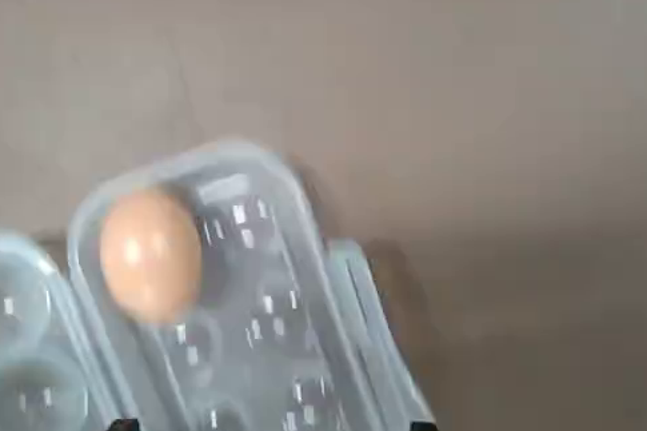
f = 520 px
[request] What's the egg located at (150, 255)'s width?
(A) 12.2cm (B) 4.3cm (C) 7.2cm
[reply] B
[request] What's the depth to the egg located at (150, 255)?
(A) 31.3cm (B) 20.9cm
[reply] B
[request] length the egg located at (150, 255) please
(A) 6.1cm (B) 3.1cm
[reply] A
